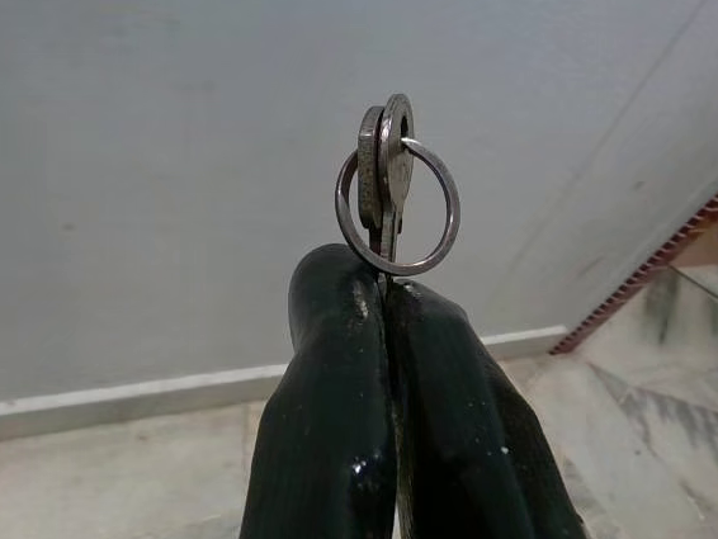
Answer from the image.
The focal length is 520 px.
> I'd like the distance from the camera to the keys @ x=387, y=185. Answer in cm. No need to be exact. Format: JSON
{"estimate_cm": 9}
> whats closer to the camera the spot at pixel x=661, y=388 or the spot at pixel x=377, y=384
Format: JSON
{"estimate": "spot at pixel x=377, y=384"}
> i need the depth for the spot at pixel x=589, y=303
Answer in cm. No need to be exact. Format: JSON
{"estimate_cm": 101}
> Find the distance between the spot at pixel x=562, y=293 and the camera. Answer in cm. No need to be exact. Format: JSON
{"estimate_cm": 93}
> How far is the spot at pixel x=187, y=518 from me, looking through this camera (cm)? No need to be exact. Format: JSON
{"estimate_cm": 72}
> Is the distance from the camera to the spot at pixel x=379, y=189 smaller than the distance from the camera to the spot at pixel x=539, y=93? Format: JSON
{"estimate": true}
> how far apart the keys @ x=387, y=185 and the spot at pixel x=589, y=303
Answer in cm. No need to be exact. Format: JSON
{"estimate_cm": 103}
